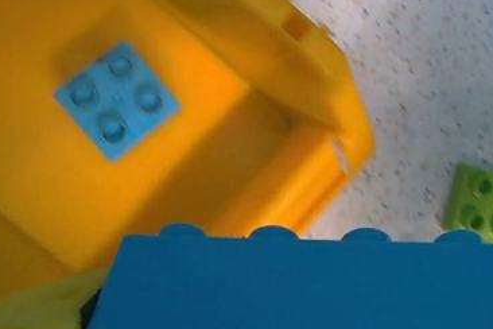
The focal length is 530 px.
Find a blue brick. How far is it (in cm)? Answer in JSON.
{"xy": [318, 300], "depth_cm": 7.1}
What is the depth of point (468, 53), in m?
0.249
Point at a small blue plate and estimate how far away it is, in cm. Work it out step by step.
Position in the image: (116, 97)
Opposite edges: (83, 129), (153, 70)
Size in the image = sqrt((153 - 83)**2 + (129 - 70)**2) = 92 px
True size ~ 3.2 cm
Depth = focal length * true size / size in the image = 530 * 3.2 / 92 = 18.4 cm
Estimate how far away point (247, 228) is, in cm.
17.6
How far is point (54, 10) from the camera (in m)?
0.200
